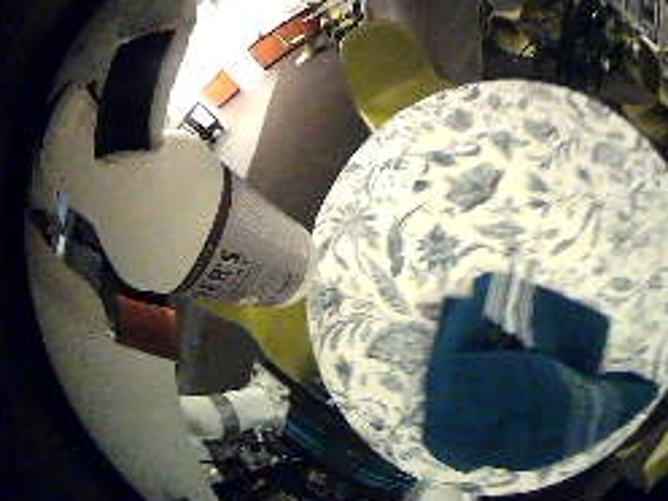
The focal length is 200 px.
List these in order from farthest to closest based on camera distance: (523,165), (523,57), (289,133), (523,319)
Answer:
1. (289,133)
2. (523,57)
3. (523,165)
4. (523,319)

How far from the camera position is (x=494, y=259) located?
0.809ft

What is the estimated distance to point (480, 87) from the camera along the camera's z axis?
0.32m

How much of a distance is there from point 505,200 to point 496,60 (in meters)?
2.30

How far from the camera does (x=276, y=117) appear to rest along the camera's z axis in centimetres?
242.8

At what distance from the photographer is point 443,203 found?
0.31 meters

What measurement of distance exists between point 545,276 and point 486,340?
6.03 inches

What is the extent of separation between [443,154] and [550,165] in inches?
8.73

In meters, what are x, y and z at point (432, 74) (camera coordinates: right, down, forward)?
(0.498, -1.021, 0.809)

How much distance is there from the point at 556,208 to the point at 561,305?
6.61 inches

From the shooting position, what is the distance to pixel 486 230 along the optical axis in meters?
0.26

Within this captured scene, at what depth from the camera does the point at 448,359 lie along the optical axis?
0.20 m

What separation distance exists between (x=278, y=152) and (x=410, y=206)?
2.09m

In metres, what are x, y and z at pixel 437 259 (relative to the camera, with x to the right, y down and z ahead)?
(0.162, 0.018, 0.296)

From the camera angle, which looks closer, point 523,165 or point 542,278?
point 542,278

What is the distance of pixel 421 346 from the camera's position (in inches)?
10.92

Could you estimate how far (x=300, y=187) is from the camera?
1.68 m

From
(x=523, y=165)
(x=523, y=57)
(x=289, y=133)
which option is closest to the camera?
(x=523, y=165)

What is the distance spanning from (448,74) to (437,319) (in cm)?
151.3

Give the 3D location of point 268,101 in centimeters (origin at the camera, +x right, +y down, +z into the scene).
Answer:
(-124.8, -235.5, 285.7)

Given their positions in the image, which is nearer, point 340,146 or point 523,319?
point 523,319

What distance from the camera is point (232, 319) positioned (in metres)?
0.89

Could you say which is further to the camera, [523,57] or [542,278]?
[523,57]
